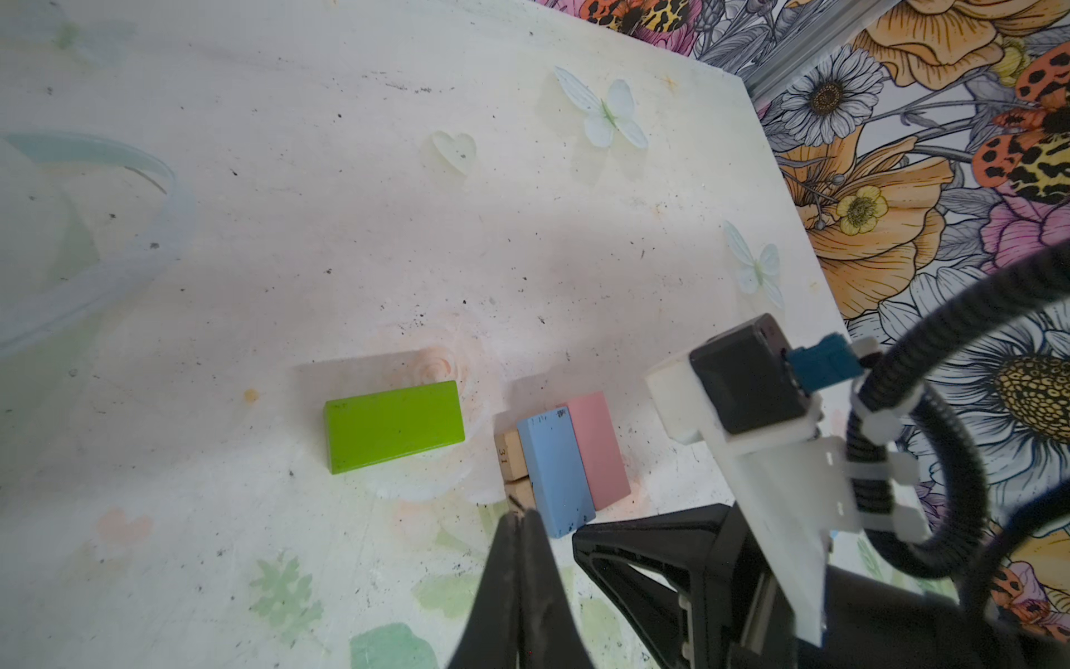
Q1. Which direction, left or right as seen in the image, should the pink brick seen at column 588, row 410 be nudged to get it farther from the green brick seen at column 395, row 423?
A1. right

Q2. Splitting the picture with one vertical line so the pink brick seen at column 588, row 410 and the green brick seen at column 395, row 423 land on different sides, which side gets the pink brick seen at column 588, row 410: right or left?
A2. right

